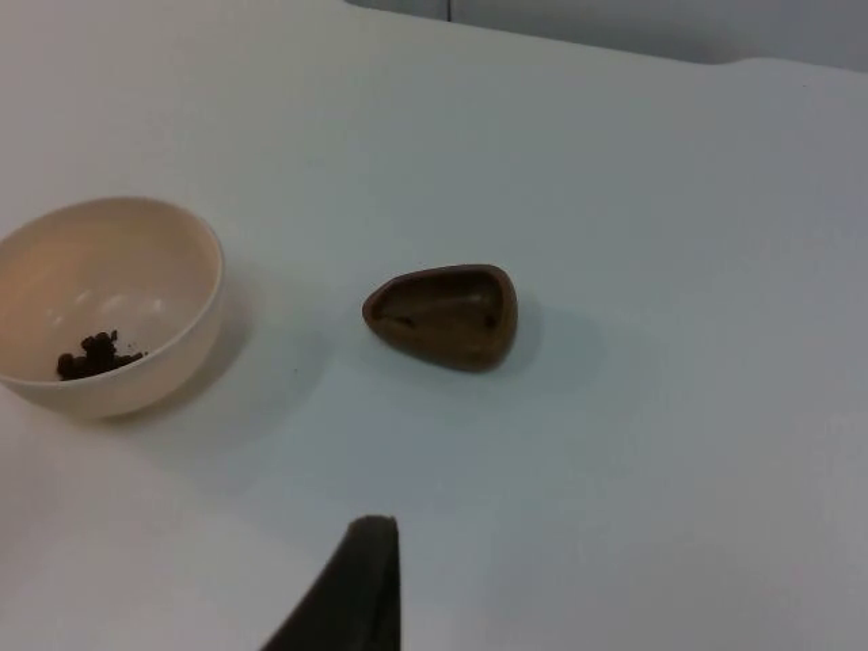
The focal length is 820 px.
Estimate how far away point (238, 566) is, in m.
0.424
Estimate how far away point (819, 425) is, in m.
0.460
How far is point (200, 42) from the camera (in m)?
0.769
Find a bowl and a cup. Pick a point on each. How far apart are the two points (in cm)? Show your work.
Bowl: pixel (109, 305), depth ≈ 53.4 cm
Cup: pixel (445, 313), depth ≈ 51.7 cm
Gap across the image ≈ 21.6 cm
Depth gap = 53.4 - 51.7 = 1.7 cm
Distance = √(gap across the image² + depth gap²) = √(21.6² + 1.7²) = 21.7 cm
